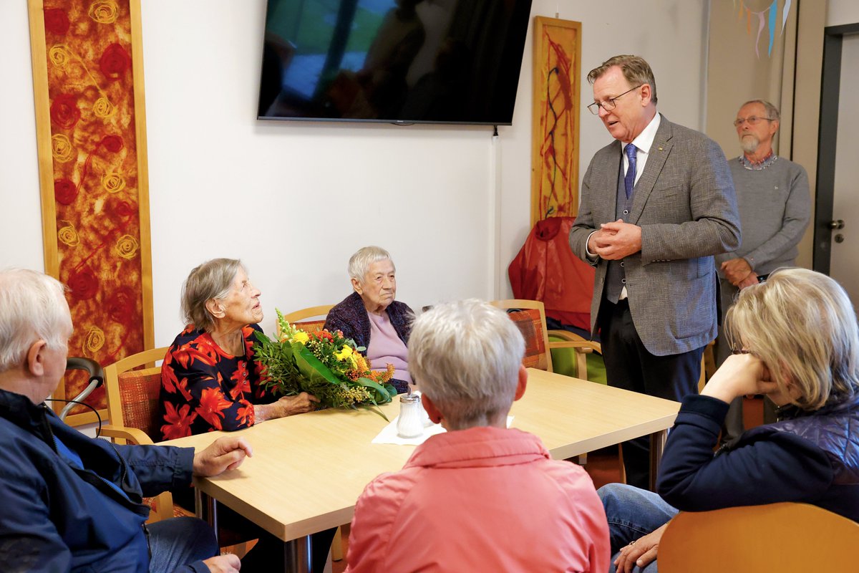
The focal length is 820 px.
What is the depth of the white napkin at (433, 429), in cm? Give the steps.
Opposite edges: (382, 428), (508, 427)
Real span ≈ 34.3 cm
Span in the image = √((508 − 382)² + (428 − 427)²) = 126 px
Distance from the camera = focal length × real span ÷ span in the image = 820 × 34.3 ÷ 126 = 223.2 cm
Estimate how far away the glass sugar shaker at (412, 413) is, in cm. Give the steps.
Opposite edges: (410, 392), (410, 438)
Real span ≈ 12.3 cm
Span in the image = 438 − 392 = 46 px
Distance from the camera = focal length × real span ÷ span in the image = 820 × 12.3 ÷ 46 = 219.3 cm
